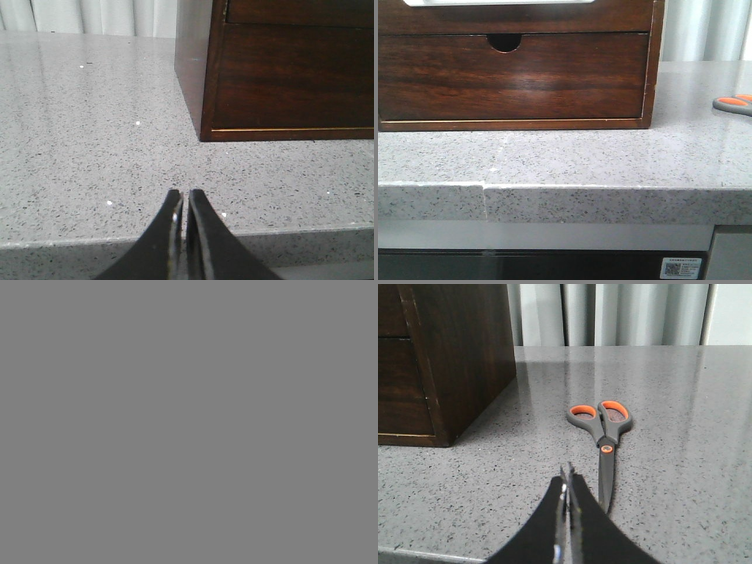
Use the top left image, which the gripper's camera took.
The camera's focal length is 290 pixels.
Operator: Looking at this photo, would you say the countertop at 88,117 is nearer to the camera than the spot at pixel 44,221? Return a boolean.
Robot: false
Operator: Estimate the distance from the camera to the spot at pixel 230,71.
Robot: 10.7 inches
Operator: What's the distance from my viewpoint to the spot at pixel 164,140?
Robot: 12.0 inches
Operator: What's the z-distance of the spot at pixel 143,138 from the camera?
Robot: 12.0 inches
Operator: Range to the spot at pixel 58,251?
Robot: 7.4 inches
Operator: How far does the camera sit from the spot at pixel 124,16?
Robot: 29.6 inches
